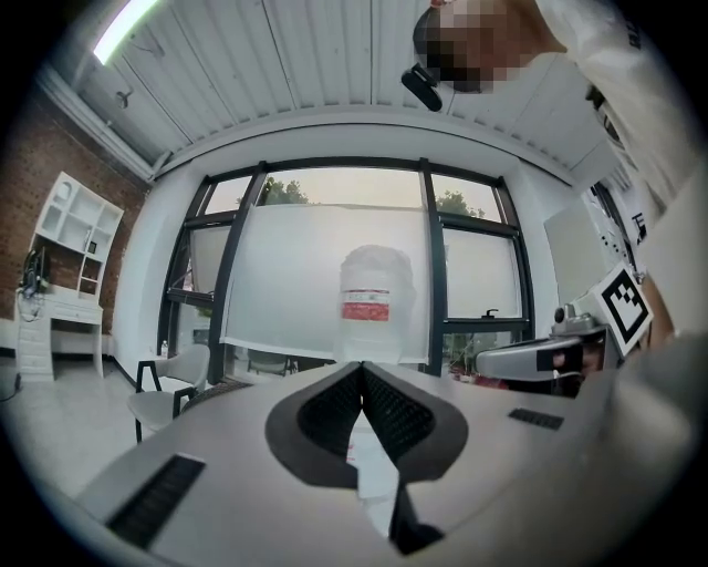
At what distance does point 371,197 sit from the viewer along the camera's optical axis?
54.26 inches

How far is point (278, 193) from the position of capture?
1458mm

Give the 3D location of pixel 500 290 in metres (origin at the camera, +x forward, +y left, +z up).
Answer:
(1.108, -1.157, -0.084)

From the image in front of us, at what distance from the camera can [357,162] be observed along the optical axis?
1.43 metres

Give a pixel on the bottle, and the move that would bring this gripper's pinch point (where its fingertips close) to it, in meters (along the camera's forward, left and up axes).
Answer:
(375,291), offset (0.413, -0.048, 0.017)

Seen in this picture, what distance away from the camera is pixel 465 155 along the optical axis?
1.23 meters

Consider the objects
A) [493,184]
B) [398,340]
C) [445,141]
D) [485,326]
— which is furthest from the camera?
[493,184]

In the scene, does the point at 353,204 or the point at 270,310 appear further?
the point at 353,204

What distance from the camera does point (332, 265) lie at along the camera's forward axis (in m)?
1.23

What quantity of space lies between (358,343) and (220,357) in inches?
53.48

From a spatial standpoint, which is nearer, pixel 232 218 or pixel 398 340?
pixel 398 340

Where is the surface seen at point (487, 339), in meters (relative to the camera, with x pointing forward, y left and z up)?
(1.092, -1.032, -0.472)

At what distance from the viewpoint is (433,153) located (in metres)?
1.29

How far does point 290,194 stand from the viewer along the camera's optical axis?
4.730ft

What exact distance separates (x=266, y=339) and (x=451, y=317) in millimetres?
1381

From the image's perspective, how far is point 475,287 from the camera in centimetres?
112.1

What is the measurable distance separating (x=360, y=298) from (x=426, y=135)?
1.60 metres

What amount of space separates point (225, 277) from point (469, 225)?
81.62 inches
